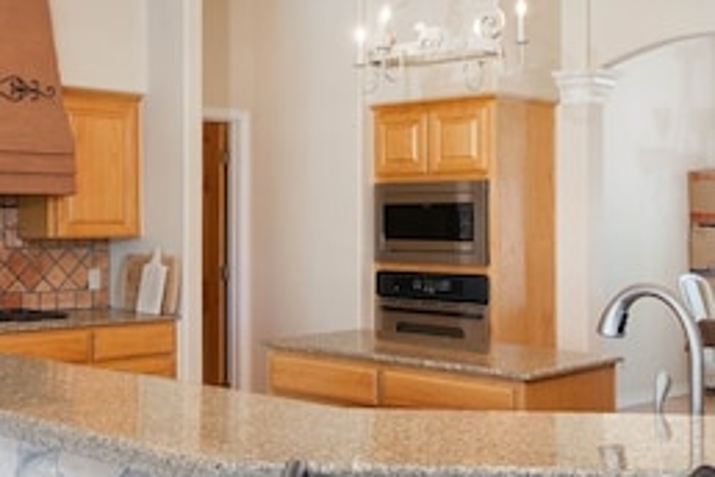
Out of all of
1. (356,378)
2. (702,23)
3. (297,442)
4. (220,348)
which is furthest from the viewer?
(220,348)

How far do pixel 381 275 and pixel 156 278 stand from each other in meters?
1.44

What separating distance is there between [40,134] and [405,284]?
2.25 meters

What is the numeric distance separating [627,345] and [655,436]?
6650 mm

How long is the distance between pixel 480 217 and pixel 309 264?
130 cm

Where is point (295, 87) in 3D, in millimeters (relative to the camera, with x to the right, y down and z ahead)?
(-387, -930, 6884)

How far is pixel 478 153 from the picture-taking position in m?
6.01

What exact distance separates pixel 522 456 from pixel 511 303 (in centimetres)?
437

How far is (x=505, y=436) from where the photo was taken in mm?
1928

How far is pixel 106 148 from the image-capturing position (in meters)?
5.67

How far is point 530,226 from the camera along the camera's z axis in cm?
623

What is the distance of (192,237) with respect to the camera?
5.72 metres

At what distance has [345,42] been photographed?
661 cm

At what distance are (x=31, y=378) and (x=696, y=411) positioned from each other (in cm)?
137

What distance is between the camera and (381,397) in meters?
4.35

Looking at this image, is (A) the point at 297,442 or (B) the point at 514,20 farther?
(B) the point at 514,20

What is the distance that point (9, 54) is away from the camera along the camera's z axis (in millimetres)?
5121

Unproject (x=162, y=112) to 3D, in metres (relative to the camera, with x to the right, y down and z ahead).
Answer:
(-1.01, -0.65, 5.74)

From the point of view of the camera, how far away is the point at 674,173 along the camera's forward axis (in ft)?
29.0

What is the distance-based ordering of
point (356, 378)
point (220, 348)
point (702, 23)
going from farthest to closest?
point (220, 348) > point (702, 23) > point (356, 378)

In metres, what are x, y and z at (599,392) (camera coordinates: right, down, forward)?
(0.88, 0.56, 4.31)

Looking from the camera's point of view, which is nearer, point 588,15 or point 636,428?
point 636,428

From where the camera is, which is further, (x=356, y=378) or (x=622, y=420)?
(x=356, y=378)
